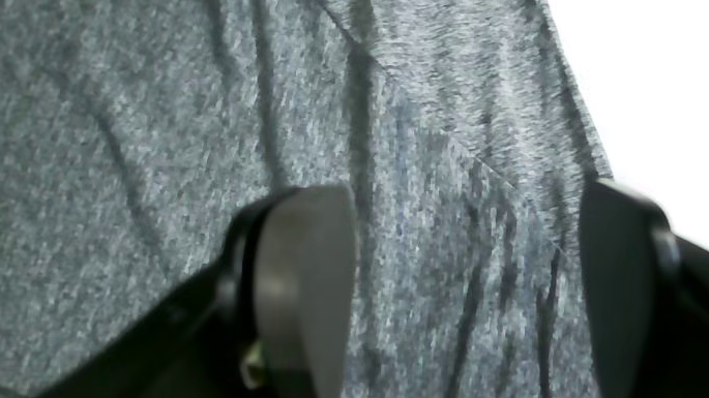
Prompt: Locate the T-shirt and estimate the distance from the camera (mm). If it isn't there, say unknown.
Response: [55, 127], 278 mm

